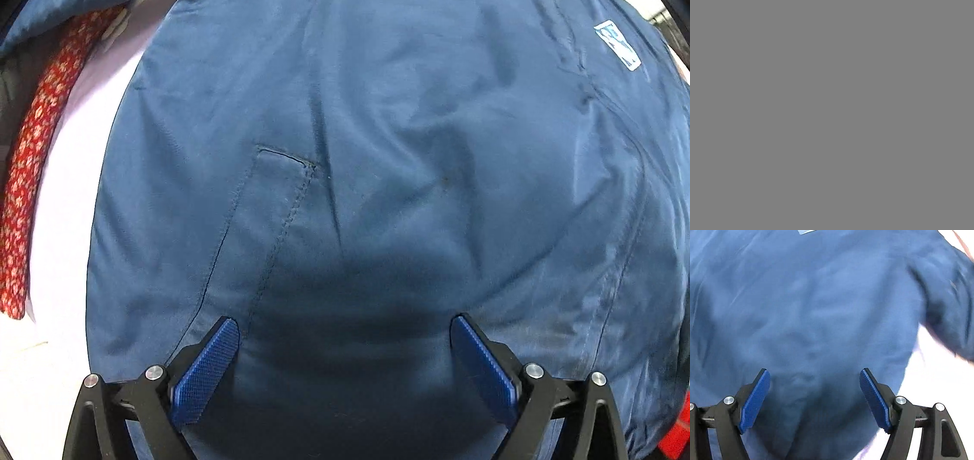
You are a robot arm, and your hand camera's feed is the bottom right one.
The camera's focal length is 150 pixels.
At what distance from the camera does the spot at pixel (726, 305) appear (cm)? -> 18.5 cm
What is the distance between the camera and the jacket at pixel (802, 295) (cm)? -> 19.7 cm
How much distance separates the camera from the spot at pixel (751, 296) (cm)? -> 19.0 cm
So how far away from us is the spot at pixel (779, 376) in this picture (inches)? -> 7.3 in
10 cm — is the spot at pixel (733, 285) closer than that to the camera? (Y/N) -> N
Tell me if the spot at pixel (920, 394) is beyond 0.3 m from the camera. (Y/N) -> N
